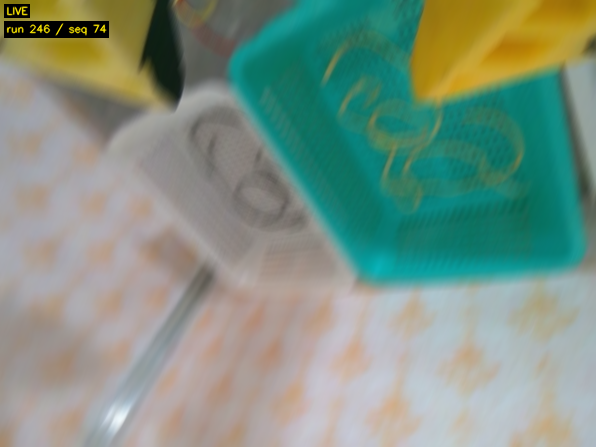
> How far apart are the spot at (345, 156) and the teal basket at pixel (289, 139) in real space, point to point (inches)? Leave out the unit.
4.0
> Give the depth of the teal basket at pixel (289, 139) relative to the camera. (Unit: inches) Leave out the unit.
16.3
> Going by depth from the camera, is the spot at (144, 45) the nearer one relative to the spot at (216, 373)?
yes
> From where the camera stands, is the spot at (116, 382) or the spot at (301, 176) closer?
spot at (301, 176)
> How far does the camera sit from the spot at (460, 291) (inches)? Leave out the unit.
17.8
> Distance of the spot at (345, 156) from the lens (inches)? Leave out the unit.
19.0
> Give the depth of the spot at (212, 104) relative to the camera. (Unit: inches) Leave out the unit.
20.3
